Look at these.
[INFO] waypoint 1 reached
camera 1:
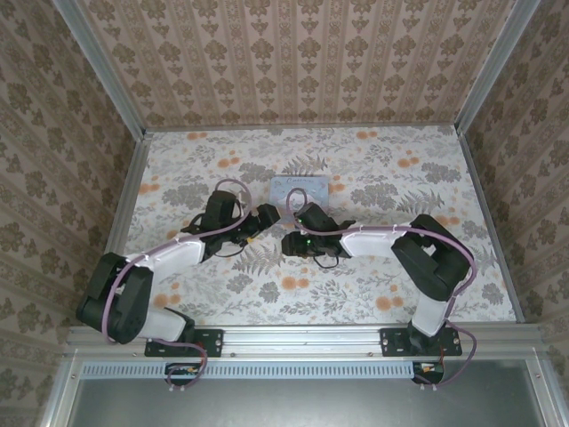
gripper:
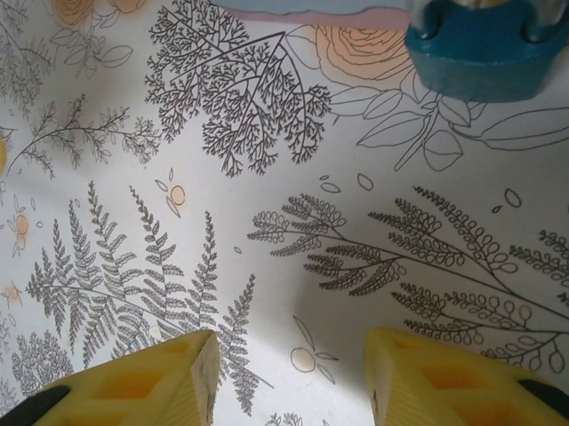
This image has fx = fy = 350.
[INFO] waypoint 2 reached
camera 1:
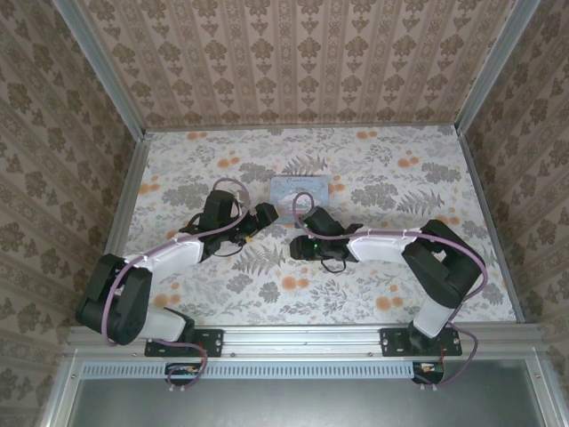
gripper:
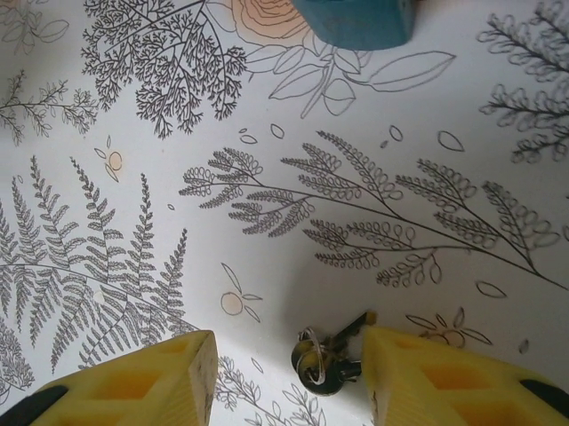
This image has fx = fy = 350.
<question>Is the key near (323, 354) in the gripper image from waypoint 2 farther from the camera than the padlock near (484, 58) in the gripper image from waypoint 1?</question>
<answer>Yes.</answer>
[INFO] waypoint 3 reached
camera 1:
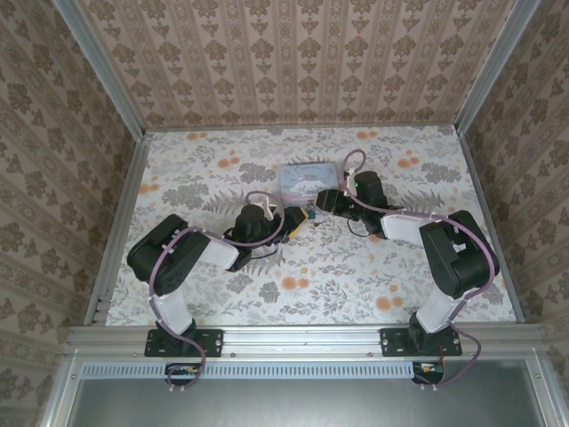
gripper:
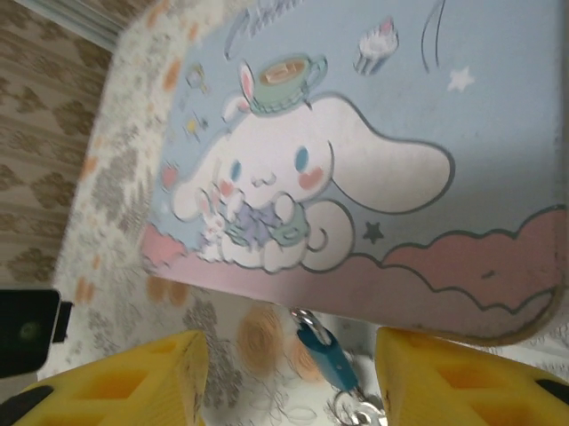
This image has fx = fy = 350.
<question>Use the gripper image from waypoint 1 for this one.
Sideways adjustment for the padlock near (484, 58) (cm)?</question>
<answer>3.2 cm right.</answer>
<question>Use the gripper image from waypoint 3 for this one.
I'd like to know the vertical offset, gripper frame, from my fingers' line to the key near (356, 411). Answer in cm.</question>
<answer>7.9 cm down.</answer>
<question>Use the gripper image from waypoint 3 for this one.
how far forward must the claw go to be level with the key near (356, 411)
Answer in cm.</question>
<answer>3.5 cm.</answer>
